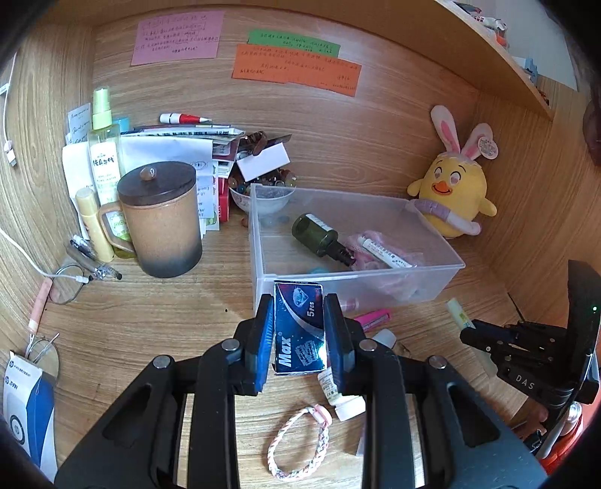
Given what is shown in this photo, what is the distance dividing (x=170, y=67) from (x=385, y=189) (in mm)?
488

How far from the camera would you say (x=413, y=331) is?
0.796 ft

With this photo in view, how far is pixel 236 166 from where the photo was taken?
32.8 cm

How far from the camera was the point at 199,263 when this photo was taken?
0.272 meters

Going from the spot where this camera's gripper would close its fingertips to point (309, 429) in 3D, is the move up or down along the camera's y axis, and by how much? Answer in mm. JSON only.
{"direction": "down", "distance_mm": 121}

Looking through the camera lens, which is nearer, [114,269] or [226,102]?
[114,269]

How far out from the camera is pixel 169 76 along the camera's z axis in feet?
0.813

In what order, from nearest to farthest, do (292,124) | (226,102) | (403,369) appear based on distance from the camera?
(403,369)
(226,102)
(292,124)

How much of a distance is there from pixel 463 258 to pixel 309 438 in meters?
0.428

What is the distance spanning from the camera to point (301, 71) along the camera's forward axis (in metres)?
0.296

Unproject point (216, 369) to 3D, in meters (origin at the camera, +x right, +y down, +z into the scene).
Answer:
(-0.026, 0.039, 0.061)

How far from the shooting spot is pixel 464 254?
39.8 cm

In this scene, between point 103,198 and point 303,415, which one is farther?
point 103,198

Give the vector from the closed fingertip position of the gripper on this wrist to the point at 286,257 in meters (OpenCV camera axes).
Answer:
(-0.018, -0.015, 0.176)

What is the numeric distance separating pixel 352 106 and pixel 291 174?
0.559 feet

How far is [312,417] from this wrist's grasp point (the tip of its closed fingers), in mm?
117

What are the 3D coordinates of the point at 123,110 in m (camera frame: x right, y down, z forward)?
(-0.295, -0.222, 0.251)

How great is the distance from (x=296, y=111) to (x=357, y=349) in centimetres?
37.2

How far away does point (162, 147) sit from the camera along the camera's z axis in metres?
0.206

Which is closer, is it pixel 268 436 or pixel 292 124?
pixel 268 436

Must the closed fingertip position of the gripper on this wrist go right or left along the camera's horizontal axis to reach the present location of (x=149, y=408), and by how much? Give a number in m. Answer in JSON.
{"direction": "left", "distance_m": 0.041}

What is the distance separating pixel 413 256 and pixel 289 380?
0.638 feet

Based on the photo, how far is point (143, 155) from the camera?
0.672ft

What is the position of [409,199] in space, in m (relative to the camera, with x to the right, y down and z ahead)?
(0.267, -0.107, 0.509)

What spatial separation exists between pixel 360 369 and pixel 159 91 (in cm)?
42.0

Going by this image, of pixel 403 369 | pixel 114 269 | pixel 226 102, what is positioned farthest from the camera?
pixel 226 102

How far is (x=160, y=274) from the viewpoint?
0.758 ft
